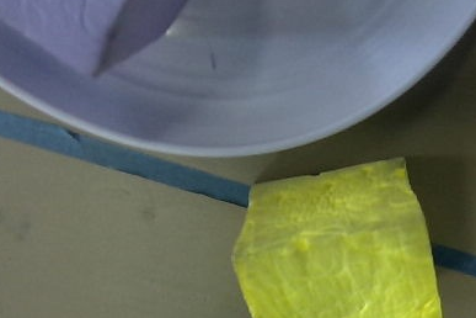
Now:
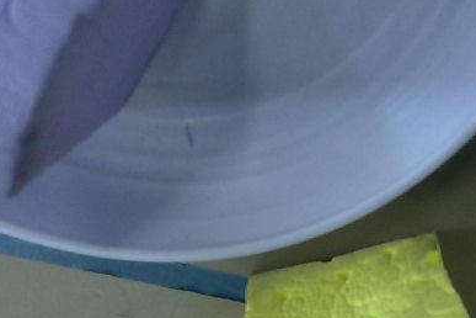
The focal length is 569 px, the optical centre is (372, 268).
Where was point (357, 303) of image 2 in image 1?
[337, 201]
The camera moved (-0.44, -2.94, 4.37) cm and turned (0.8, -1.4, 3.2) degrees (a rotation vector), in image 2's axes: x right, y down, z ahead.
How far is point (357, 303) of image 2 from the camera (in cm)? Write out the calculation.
Match in image 1: (337, 201)
Lens distortion: small
With the camera's turn undone = (337, 201) rotated by (-0.8, 1.4, -3.2) degrees = (348, 211)
Disparity in y = 211 - 303 = -92 px
Pixels from centre = 211 - 268 = -57 px
Depth = (focal length * move down - pixels from centre * move ahead) / disparity = (569 * (-2.94) - (-57) * 4.37) / (-92) = (-1672.86 - (-249.09)) / (-92) = -1423.77 / (-92) = 15.5 cm
